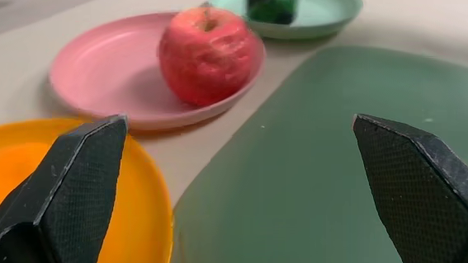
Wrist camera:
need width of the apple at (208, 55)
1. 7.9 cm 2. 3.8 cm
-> 1
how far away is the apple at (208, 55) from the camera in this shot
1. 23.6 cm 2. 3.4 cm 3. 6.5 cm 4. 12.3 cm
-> 1
